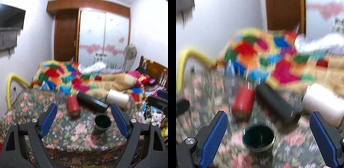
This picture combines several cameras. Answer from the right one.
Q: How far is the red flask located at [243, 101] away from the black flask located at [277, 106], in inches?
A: 4.4 inches
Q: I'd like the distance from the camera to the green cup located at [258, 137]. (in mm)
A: 314 millimeters
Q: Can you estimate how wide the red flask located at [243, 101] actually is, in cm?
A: 6.3 centimeters
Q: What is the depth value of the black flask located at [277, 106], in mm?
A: 386 millimeters
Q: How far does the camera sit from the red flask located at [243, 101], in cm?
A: 42.0 centimeters
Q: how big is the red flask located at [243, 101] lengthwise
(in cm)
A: 12.9 centimeters
